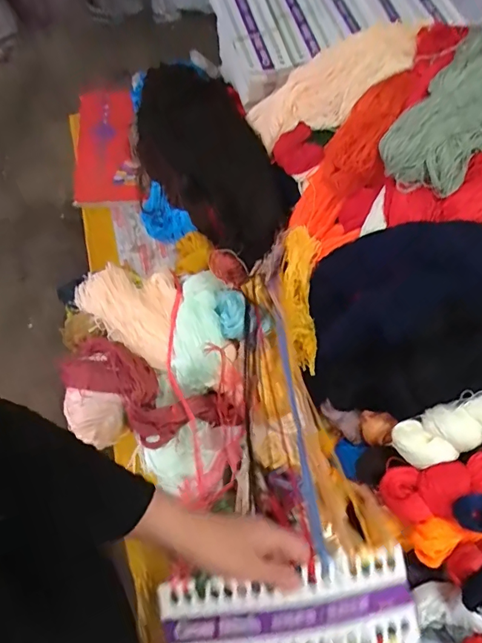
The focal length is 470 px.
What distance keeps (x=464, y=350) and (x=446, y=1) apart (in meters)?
0.86

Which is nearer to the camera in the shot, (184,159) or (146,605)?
(146,605)

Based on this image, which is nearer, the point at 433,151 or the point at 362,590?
the point at 362,590

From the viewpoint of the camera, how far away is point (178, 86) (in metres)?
1.06

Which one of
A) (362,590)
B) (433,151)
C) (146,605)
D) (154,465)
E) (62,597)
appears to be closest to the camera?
(62,597)

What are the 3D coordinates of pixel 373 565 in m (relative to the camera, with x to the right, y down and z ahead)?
(0.128, 0.235, 0.454)

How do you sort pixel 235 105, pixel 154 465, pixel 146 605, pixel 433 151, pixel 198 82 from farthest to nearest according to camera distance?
pixel 198 82, pixel 235 105, pixel 154 465, pixel 146 605, pixel 433 151

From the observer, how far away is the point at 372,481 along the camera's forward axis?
67.1cm

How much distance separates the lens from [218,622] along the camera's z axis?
17.56 inches

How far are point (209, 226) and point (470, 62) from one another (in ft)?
1.71

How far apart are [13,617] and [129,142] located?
3.289ft

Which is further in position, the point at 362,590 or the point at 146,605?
the point at 146,605

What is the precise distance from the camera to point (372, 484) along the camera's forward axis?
2.206 ft

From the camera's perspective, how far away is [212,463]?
80.0 cm

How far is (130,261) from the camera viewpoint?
3.204 ft

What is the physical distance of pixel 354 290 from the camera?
721mm

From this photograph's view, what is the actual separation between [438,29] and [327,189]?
29.7 cm

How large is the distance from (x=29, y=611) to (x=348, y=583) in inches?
11.04

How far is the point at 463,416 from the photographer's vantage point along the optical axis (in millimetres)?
579

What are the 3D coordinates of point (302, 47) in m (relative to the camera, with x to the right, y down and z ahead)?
(0.120, -0.537, 0.922)

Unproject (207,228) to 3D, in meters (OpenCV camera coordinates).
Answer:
(-0.070, -0.192, 0.975)

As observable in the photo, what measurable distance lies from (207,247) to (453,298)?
49.4 cm

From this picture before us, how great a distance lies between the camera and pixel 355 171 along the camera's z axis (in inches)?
28.30
